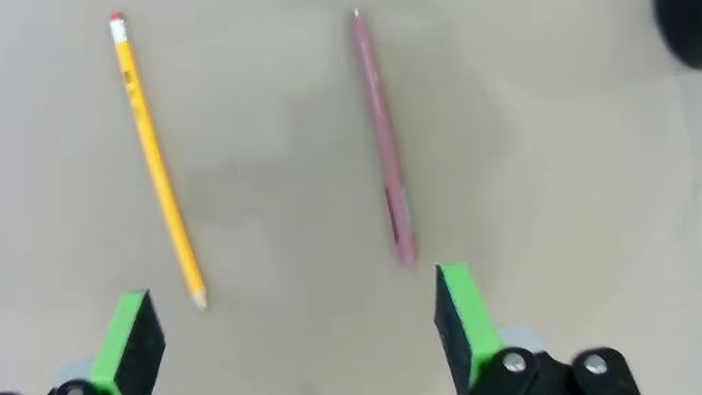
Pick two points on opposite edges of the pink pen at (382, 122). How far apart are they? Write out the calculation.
Real span ~ 14.2 cm
Endpoints: (362, 16), (409, 266)
Apparent span = sqrt((409 - 362)**2 + (266 - 16)**2) = 254 px
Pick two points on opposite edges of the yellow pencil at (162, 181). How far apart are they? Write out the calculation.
Real span ~ 18.4 cm
Endpoints: (112, 15), (201, 308)
Apparent span = sqrt((201 - 112)**2 + (308 - 15)**2) = 306 px
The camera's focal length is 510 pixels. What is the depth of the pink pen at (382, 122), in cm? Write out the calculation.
Distance from the camera = focal length * real span / apparent span = 510 * 14.2 / 254 = 28.5 cm
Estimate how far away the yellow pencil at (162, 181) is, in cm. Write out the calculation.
Distance from the camera = focal length * real span / apparent span = 510 * 18.4 / 306 = 30.7 cm
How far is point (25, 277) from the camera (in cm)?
32.0
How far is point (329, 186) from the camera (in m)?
0.284
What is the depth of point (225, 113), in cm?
28.5
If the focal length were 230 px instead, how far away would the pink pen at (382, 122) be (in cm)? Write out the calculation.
Distance from the camera = focal length * real span / apparent span = 230 * 14.2 / 254 = 12.9 cm
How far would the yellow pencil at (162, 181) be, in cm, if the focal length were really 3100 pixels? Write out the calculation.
Distance from the camera = focal length * real span / apparent span = 3100 * 18.4 / 306 = 186.4 cm
